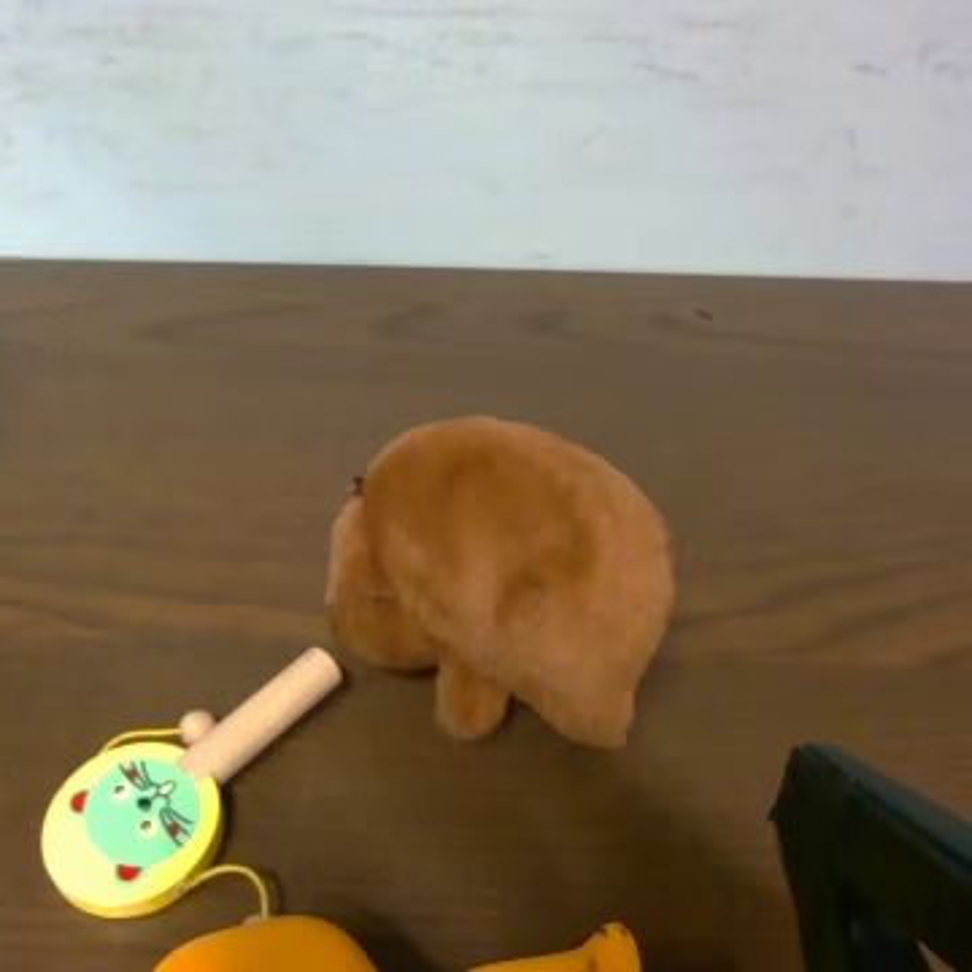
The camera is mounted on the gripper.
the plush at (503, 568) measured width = 10.4 centimetres
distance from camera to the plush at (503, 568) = 24.5 centimetres
